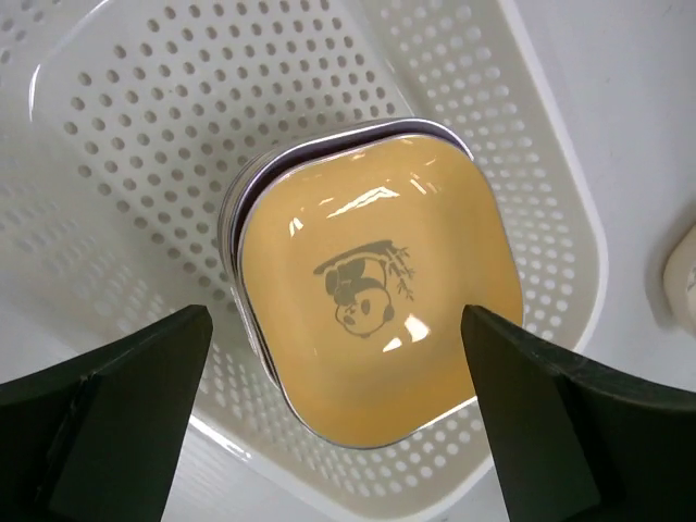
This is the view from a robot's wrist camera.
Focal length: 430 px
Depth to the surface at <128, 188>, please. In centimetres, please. Roughly 21.9 centimeters
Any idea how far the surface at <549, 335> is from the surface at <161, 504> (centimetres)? Roughly 26.7 centimeters
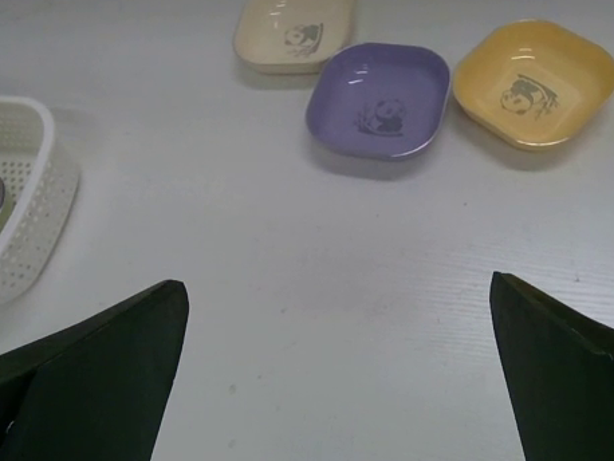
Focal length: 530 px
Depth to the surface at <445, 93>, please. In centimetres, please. Roughly 53.2 centimeters
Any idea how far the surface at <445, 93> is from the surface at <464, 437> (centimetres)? Roughly 32.9 centimeters
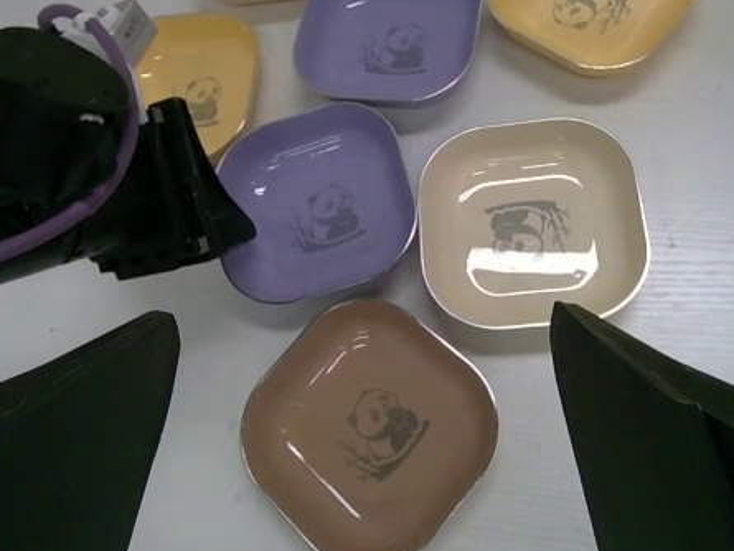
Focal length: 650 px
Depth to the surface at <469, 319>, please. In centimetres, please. Roughly 44.0 centimeters
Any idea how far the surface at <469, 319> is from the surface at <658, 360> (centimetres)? Roughly 33.6 centimeters
